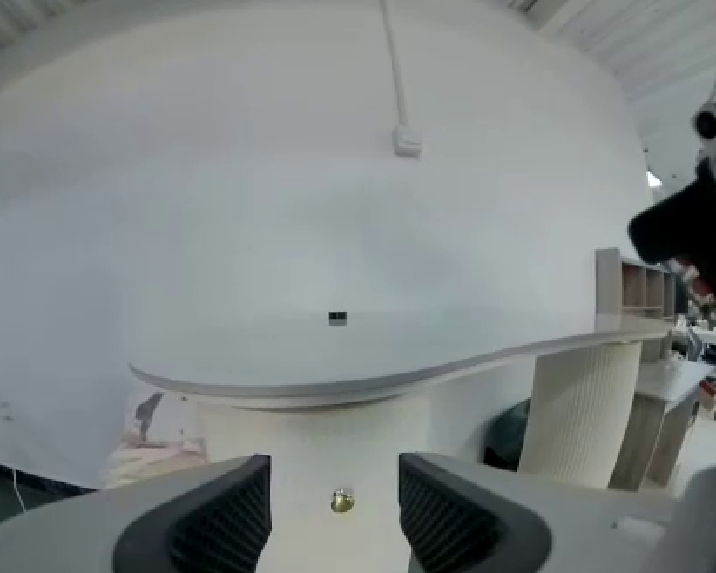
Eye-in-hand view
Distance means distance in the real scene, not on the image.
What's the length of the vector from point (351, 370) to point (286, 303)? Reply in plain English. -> In the real scene, point (351, 370) and point (286, 303) are separated by 608 mm, point to point.
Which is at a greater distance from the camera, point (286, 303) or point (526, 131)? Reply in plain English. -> Between point (526, 131) and point (286, 303), the one that lies farther from the camera is point (526, 131).
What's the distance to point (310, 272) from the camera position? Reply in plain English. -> Measured from the camera, point (310, 272) is 806 mm away.
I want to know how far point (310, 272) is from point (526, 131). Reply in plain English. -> Point (526, 131) lies at a distance from point (310, 272) of about 1162 mm.
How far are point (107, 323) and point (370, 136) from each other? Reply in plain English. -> The actual distance between point (107, 323) and point (370, 136) is close to 1096 mm.
